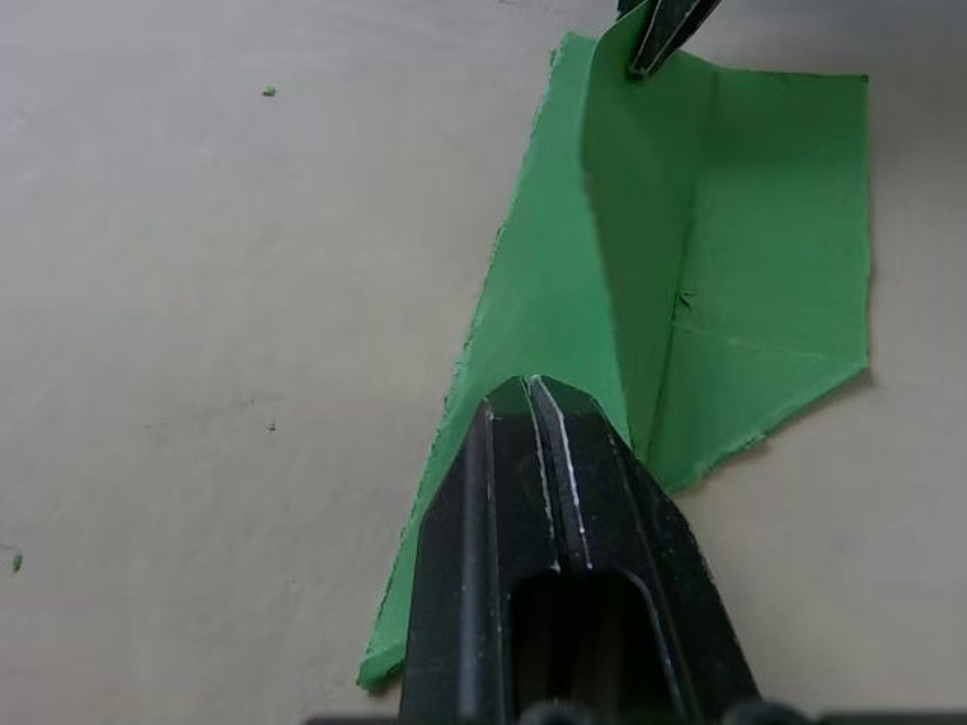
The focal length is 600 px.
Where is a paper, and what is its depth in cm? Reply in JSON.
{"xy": [680, 265], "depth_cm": 12.0}
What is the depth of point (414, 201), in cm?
12.7
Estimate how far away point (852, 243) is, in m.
0.126
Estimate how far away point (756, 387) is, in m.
0.106
